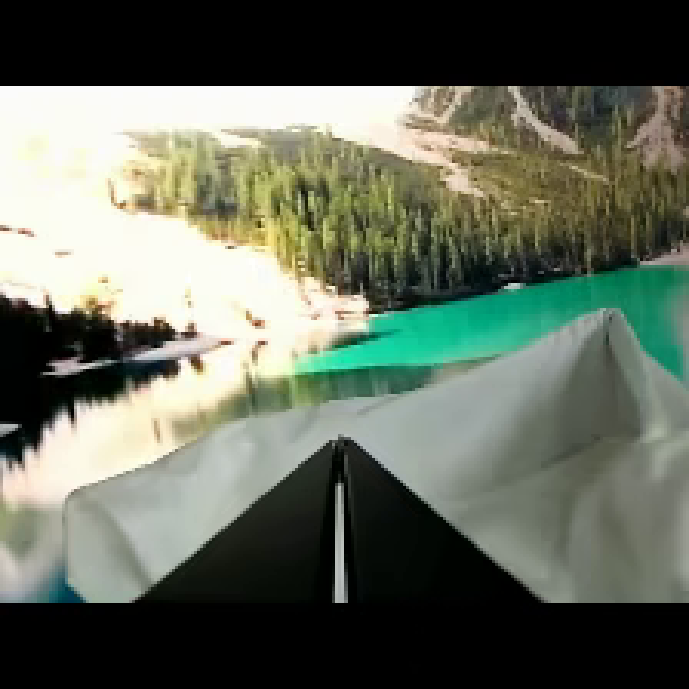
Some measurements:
How far off is the spot at pixel [278, 173] from whoever took this picture? -> 0.401m
Depth reading at the spot at pixel [296, 324]? -> 0.411m
Distance from the spot at pixel [149, 269] to the spot at pixel [296, 324]? -> 0.085m
The spot at pixel [192, 333] nearer to the lens than the spot at pixel [665, 278]? -> yes
Of the spot at pixel [472, 112] and the spot at pixel [149, 269], which lies nearer to the camera? -> the spot at pixel [149, 269]
